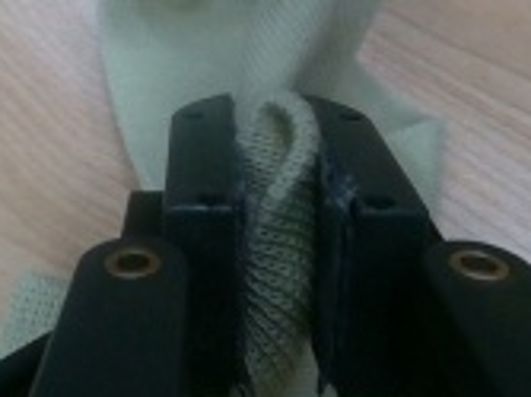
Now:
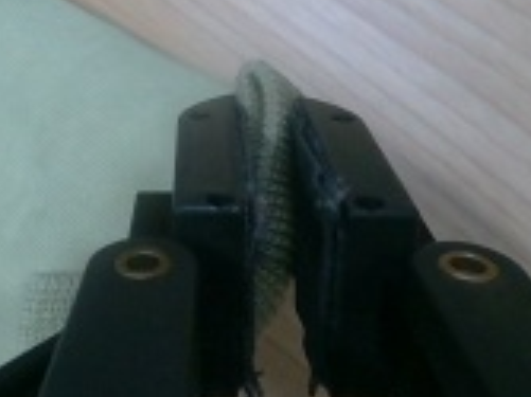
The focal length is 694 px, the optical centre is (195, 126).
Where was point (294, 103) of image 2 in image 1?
moved
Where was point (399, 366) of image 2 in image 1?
on the gripper
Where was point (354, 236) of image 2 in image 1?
on the gripper
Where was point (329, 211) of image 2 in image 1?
on the gripper
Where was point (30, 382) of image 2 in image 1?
on the gripper
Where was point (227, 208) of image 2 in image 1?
on the gripper
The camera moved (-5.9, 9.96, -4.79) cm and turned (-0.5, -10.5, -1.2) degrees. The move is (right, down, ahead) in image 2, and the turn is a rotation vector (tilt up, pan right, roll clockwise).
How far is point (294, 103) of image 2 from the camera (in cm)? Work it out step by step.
Same point in image 1: it moved, so can't triangulate
Depth by eye ~ 10.4 cm
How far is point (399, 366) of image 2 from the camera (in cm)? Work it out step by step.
Same point in image 1: it moves with the camera, so can't triangulate
Depth by eye ~ 7.6 cm
